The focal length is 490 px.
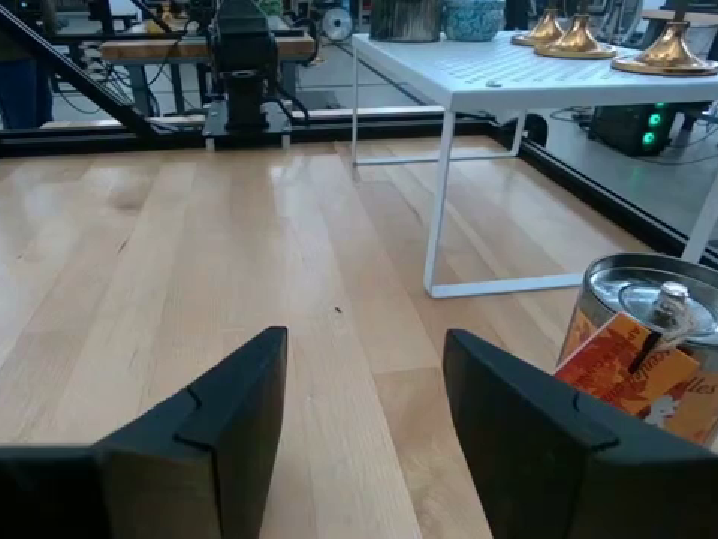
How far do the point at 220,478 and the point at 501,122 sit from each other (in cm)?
75.8

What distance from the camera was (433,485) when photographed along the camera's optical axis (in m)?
0.238

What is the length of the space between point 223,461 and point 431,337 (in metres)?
0.283

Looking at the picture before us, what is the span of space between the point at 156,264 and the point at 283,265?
0.110 m

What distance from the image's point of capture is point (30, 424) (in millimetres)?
256

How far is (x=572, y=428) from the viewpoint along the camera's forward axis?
6.5cm

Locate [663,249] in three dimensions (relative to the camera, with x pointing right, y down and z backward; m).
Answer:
(0.267, -0.018, -0.444)

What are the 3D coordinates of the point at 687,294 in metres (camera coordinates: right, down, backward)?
(0.150, 0.011, -0.231)

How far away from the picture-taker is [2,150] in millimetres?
630

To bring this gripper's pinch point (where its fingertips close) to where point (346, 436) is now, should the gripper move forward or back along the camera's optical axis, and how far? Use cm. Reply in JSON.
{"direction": "forward", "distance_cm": 15.1}

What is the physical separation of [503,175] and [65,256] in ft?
1.606

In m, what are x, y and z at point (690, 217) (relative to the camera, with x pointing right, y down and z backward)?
(0.309, -0.048, -0.473)

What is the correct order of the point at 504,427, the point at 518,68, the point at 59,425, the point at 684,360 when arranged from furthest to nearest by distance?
the point at 518,68 → the point at 59,425 → the point at 684,360 → the point at 504,427

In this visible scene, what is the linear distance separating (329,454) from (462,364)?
0.580ft

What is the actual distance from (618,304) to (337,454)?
0.152m

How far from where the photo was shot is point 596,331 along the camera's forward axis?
22.2 centimetres

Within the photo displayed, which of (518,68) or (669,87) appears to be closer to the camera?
(669,87)

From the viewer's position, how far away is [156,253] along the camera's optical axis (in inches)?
16.53

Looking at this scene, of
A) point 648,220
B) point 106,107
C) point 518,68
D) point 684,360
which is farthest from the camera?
point 106,107

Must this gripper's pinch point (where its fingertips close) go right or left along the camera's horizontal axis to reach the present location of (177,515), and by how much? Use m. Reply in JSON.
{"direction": "left", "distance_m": 0.021}

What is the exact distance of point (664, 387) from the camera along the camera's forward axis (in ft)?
0.679

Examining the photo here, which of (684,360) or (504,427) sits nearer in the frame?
(504,427)

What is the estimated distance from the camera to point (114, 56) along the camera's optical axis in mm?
1681

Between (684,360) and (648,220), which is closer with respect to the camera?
(684,360)

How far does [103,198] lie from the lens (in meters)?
0.523

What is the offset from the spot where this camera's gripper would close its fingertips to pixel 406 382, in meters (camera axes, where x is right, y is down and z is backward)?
(0.025, 0.050, -0.188)

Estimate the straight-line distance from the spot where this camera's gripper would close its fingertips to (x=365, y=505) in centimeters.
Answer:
14.9
